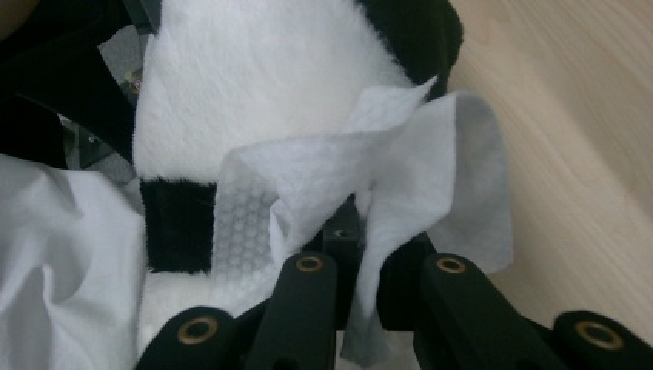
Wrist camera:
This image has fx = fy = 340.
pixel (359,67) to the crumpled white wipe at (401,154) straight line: 2.8 centimetres
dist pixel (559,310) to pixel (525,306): 1.5 centimetres
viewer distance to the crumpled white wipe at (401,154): 8.8 centimetres
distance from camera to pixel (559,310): 16.6 centimetres
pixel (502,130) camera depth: 20.5 centimetres
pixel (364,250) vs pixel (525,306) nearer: Pixel (364,250)
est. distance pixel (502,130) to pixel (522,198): 4.4 centimetres
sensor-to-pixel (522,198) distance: 18.9 centimetres
